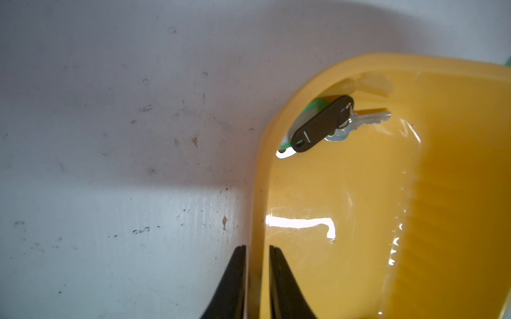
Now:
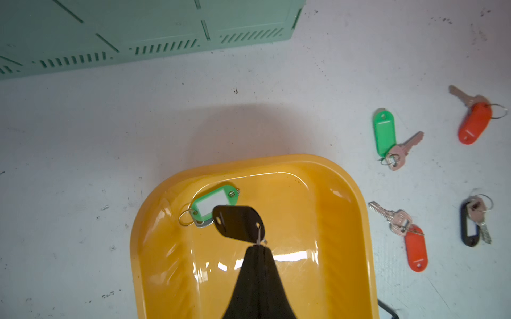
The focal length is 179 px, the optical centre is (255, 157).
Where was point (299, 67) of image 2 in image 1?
out of view
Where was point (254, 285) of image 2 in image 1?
on the gripper
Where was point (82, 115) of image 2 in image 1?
out of view
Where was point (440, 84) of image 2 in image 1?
out of view
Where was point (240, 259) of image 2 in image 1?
[316, 209]
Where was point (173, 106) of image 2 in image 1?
out of view
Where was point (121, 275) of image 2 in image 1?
[162, 208]
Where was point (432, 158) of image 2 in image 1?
out of view
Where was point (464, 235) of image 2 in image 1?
out of view
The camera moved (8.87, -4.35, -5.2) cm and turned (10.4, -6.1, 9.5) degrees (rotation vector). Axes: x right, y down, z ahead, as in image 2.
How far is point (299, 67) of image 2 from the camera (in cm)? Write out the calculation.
In image 1: out of view, so can't triangulate
Depth by eye ≈ 18.7 cm
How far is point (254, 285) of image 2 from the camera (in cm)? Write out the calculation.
In image 1: it moves with the camera, so can't triangulate
Depth by eye ≈ 6.8 cm
